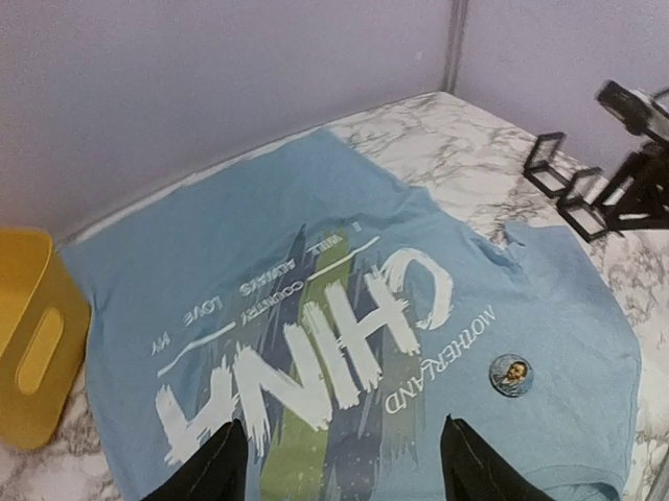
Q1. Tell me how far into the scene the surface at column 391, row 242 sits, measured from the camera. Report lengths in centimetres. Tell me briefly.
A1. Approximately 40.7 cm.

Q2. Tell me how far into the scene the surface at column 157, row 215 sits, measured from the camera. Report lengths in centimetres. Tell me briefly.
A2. Approximately 44.8 cm.

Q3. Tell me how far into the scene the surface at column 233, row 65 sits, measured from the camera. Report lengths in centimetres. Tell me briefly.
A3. Approximately 47.2 cm.

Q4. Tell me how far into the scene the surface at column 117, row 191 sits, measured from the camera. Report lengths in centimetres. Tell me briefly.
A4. Approximately 47.0 cm.

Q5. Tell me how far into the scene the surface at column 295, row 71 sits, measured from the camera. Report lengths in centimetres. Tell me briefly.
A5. Approximately 54.4 cm.

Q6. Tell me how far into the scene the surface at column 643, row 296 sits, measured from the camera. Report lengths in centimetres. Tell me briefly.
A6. Approximately 34.6 cm.

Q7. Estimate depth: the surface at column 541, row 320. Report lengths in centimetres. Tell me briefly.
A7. Looks like 32.9 cm.

